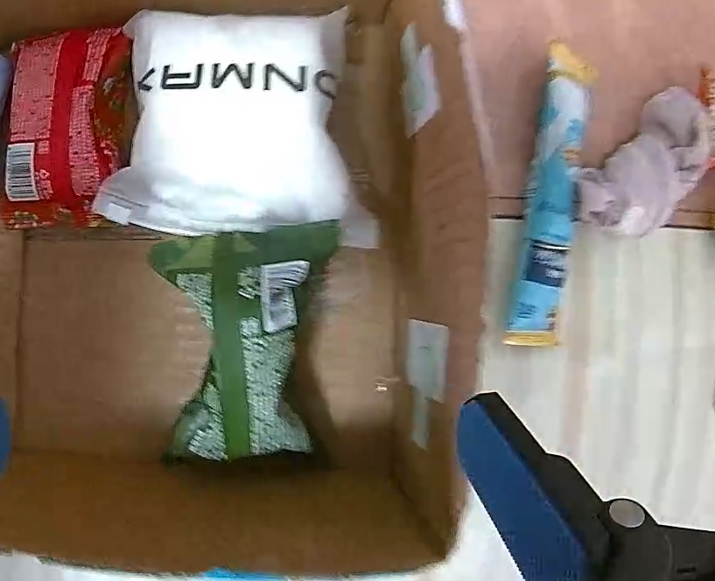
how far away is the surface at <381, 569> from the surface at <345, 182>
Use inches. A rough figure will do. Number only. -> 6
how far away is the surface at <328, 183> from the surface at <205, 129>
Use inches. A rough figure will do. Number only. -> 2
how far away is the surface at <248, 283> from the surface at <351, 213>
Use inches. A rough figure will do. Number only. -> 2
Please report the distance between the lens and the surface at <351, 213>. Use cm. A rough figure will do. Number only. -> 24
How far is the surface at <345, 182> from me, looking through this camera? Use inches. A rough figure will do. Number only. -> 9
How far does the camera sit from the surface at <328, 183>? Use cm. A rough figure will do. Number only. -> 23
